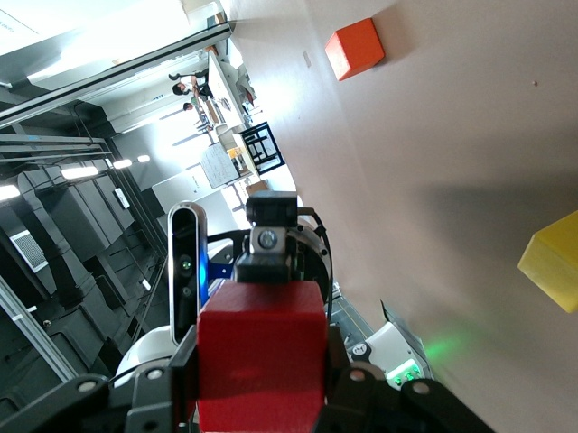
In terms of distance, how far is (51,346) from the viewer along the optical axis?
132.5 cm

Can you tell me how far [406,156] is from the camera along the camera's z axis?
18.68 inches

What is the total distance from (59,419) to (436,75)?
38.6 centimetres

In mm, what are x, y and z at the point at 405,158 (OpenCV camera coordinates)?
(157, -82, 478)

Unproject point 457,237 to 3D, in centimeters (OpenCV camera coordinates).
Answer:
(21.1, 2.5, 44.2)

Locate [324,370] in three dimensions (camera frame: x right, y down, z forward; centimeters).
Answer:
(1.3, 5.9, 13.5)

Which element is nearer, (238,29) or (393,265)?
(393,265)

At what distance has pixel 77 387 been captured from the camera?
105mm

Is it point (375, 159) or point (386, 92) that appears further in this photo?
point (375, 159)

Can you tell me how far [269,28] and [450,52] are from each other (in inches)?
23.33

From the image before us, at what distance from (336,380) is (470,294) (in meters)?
0.42

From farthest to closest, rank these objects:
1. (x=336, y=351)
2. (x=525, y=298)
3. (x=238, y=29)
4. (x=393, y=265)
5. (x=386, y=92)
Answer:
1. (x=238, y=29)
2. (x=393, y=265)
3. (x=386, y=92)
4. (x=525, y=298)
5. (x=336, y=351)

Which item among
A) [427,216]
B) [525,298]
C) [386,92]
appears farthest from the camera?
[427,216]

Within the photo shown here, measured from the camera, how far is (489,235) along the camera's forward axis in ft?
1.26

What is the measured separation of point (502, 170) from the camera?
32.2 centimetres

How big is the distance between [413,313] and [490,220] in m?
0.41

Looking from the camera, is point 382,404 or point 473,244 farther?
point 473,244

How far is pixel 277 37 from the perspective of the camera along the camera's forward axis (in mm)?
774

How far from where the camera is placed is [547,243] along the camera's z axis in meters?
0.25

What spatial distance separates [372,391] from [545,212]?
0.28 metres

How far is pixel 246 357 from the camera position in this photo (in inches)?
5.31

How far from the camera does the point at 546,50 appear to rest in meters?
0.24

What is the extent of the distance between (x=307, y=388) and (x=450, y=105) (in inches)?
12.61
